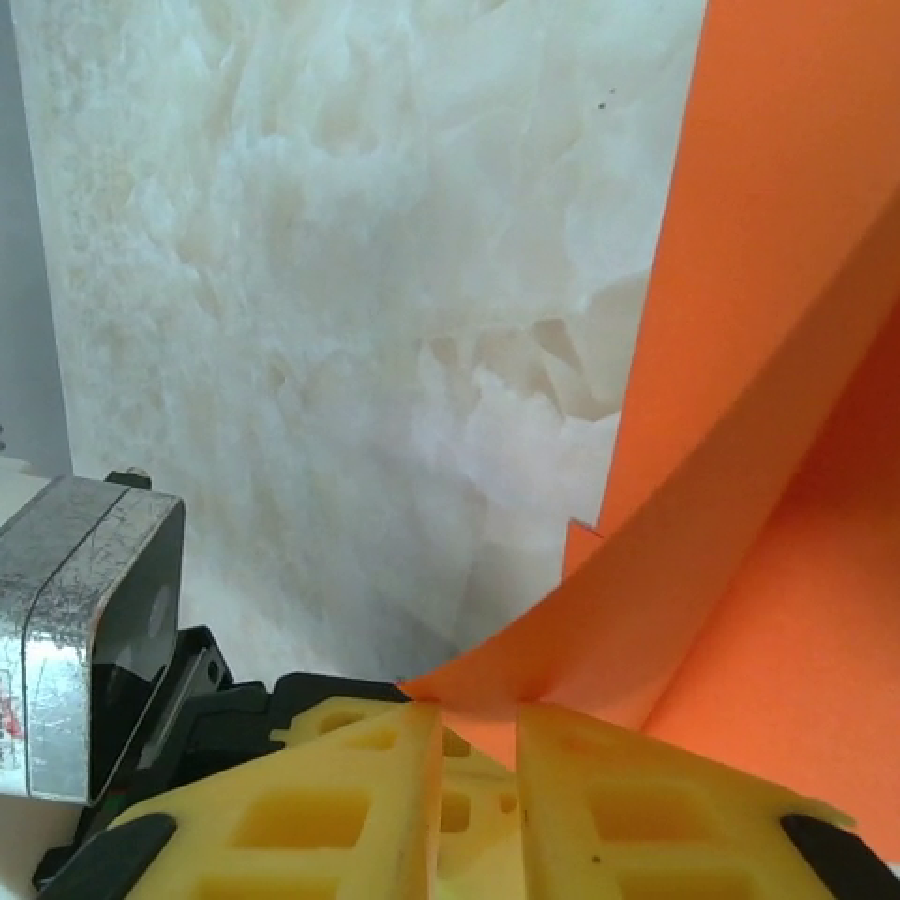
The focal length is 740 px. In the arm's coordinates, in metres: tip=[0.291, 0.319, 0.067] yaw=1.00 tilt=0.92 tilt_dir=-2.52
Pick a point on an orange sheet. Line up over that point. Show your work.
Orange sheet: pixel (840, 120)
Spot straight below the gripper: (687, 645)
Gap right in the image ≈ 0.019 m
Gap up in the image ≈ 0.079 m
Image right, in the arm's axes = (cos(yaw), sin(yaw)) = (cos(1.00), sin(1.00)) = (0.540, 0.841)
Image up, in the arm's axes = (-sin(yaw), cos(yaw)) = (-0.841, 0.540)
Move = gap right * image right + gap up * image up = 0.019 * (0.540, 0.841) + 0.079 * (-0.841, 0.540) = (-0.056, 0.059) m
New position = tip + move = (0.291, 0.319) + (-0.056, 0.059) = (0.235, 0.378) m
Distance to move = sqrt((-0.056)^2 + 0.059^2) = 0.081 m
Already lined up (within 0.02 m)? 0.081 >= 0.02, so no
